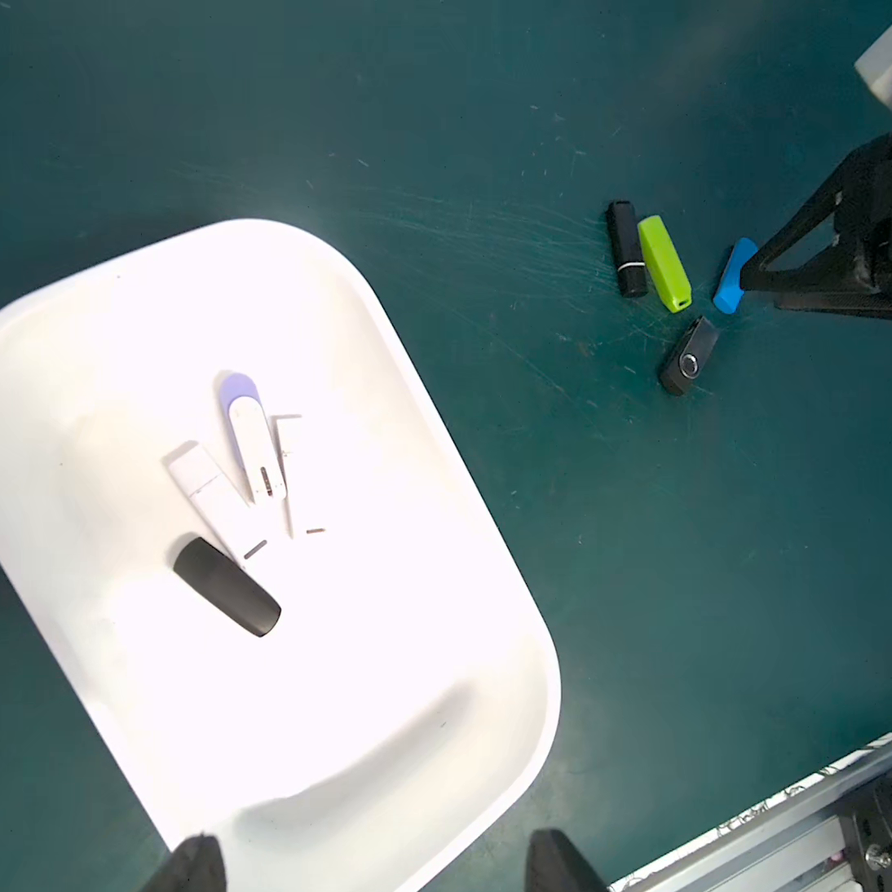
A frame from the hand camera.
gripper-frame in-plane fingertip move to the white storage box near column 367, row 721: left 7 millimetres, down 121 millimetres
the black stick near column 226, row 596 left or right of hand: left
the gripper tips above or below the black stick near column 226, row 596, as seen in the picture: below
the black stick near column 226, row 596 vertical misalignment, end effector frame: down 56 millimetres
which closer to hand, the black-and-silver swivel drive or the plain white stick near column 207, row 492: the plain white stick
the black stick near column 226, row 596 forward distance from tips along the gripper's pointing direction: 142 millimetres
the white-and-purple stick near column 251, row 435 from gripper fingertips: 197 millimetres
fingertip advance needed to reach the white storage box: 135 millimetres
